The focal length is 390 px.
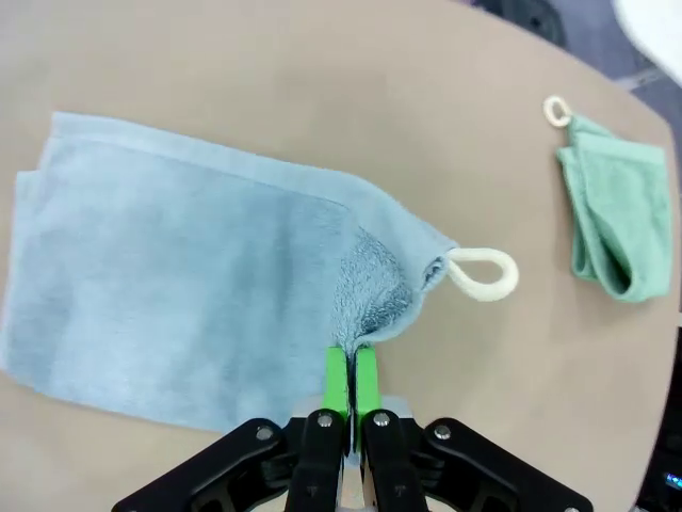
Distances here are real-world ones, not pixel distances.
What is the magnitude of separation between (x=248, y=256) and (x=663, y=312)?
1.567 ft

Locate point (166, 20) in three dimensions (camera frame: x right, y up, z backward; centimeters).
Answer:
(-13.1, 18.0, -22.5)

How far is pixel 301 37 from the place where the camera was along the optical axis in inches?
9.85

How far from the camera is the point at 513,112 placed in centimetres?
29.4

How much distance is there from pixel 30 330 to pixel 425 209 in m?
0.303

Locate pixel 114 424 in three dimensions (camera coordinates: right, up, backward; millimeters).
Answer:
(-162, -114, -224)

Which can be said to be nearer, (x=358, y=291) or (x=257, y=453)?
(x=257, y=453)

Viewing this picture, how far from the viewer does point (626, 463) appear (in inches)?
13.95

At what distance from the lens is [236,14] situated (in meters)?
0.238

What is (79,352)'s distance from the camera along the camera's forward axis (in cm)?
21.7

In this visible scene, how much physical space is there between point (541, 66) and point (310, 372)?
0.345 metres

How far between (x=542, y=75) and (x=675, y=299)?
33.7cm

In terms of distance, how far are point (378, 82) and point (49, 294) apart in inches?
11.12

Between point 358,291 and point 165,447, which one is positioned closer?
point 358,291

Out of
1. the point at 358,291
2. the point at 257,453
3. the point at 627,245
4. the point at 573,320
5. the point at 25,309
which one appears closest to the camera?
the point at 257,453

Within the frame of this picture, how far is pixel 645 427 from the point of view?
360 millimetres

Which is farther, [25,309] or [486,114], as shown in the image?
[486,114]

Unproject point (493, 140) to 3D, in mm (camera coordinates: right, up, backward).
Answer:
(124, 101, -289)

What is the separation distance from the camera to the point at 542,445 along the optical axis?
1.022 feet

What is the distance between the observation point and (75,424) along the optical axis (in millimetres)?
216

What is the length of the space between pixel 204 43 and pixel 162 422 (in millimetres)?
270

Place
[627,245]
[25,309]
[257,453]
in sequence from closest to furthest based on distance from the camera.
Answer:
[257,453], [25,309], [627,245]

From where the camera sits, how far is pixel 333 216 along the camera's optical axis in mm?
257
